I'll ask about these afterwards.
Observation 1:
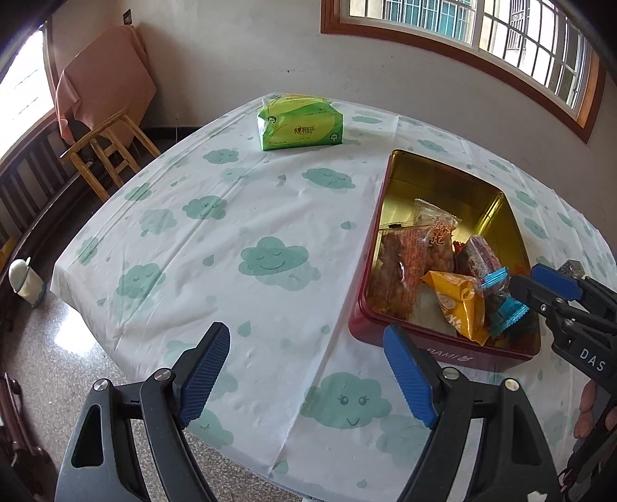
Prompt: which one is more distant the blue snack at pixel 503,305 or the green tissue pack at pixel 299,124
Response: Looks like the green tissue pack.

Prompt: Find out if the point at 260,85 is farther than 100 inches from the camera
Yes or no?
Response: no

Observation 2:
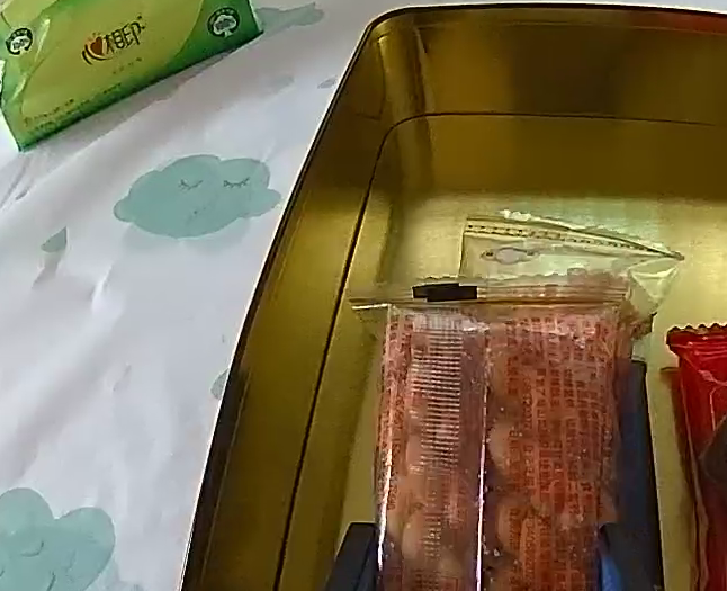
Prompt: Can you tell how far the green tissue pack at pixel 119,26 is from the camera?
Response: The camera is 12 inches from the green tissue pack at pixel 119,26.

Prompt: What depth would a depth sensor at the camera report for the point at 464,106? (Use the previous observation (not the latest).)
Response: The camera is 31 inches from the point at 464,106.

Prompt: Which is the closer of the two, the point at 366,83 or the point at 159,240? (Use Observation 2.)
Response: Closer: the point at 366,83

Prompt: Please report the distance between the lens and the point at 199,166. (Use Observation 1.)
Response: It's about 13 inches away.

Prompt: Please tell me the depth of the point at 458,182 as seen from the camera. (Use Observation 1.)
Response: It's 10 inches away.

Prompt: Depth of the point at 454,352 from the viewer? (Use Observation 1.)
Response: 6 inches or so.

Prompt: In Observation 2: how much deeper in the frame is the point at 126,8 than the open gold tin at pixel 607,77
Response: 3 inches, approximately.

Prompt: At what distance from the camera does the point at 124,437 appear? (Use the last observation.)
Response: Looks like 8 inches.

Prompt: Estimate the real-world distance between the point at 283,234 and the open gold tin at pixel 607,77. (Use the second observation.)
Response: 5 inches or so.

